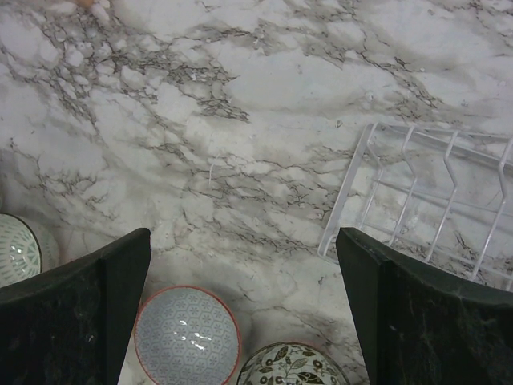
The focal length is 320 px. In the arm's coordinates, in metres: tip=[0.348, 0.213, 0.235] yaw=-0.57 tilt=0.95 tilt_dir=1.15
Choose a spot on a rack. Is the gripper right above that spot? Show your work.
Rack: pixel (425, 200)
Spot straight below the gripper: (287, 219)
Error right in the picture ≈ 0.148 m
Error up in the picture ≈ 0.019 m
Picture right, in the arm's axes = (cos(yaw), sin(yaw)) = (cos(-0.57), sin(-0.57)) = (0.842, -0.540)
Picture up, in the arm's axes = (-sin(yaw), cos(yaw)) = (0.540, 0.842)
Move = error right * picture right + error up * picture up = 0.148 * (0.842, -0.540) + 0.019 * (0.540, 0.842) = (0.135, -0.064) m
New position = tip + move = (0.348, 0.213) + (0.135, -0.064) = (0.483, 0.149) m
Length of the move = sqrt(0.135^2 + (-0.064)^2) = 0.149 m
Lined up (within 0.02 m)? 0.149 >= 0.02, so no
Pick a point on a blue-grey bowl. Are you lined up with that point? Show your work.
Blue-grey bowl: pixel (186, 337)
Spot straight below the gripper: (287, 219)
Error right in the picture ≈ -0.116 m
Error up in the picture ≈ -0.134 m
Picture right, in the arm's axes = (cos(yaw), sin(yaw)) = (cos(-0.57), sin(-0.57)) = (0.842, -0.540)
Picture up, in the arm's axes = (-sin(yaw), cos(yaw)) = (0.540, 0.842)
Move = error right * picture right + error up * picture up = -0.116 * (0.842, -0.540) + (-0.134) * (0.540, 0.842) = (-0.170, -0.050) m
New position = tip + move = (0.348, 0.213) + (-0.170, -0.050) = (0.178, 0.163) m
Length of the move = sqrt((-0.170)^2 + (-0.050)^2) = 0.177 m
Lined up (within 0.02 m)? 0.177 >= 0.02, so no
